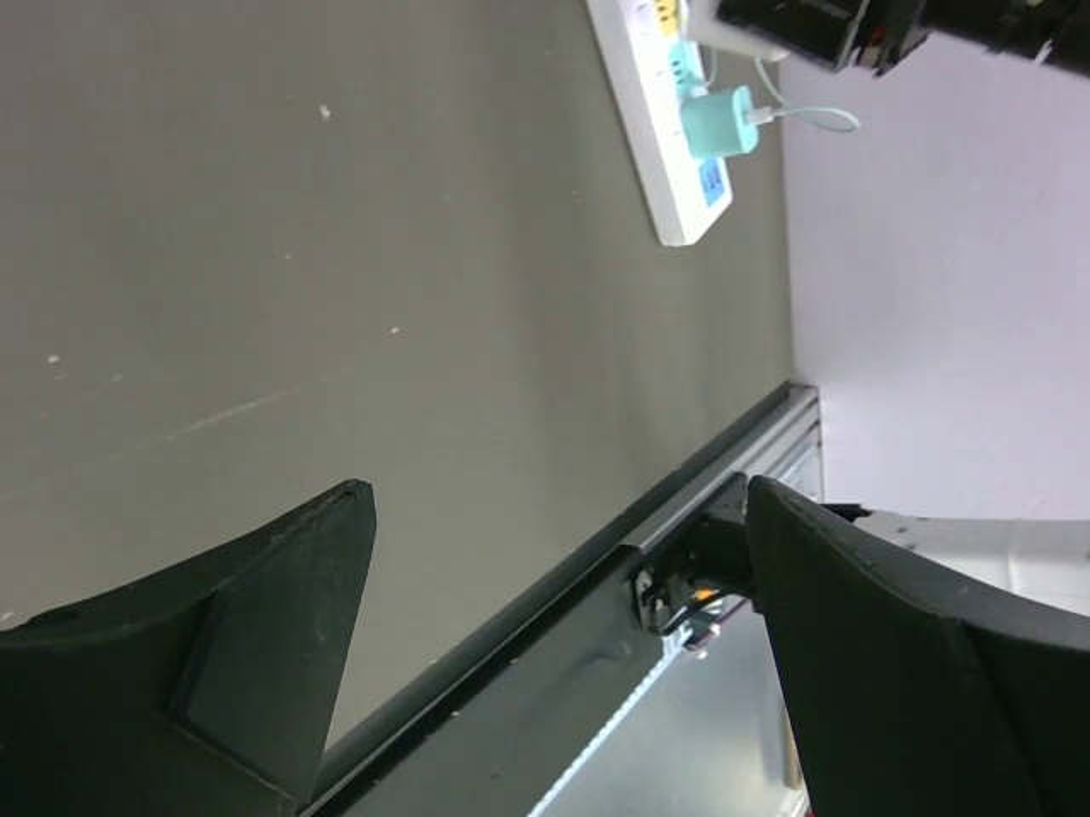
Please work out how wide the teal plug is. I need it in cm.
5

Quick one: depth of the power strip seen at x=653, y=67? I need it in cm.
44

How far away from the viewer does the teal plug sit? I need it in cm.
46

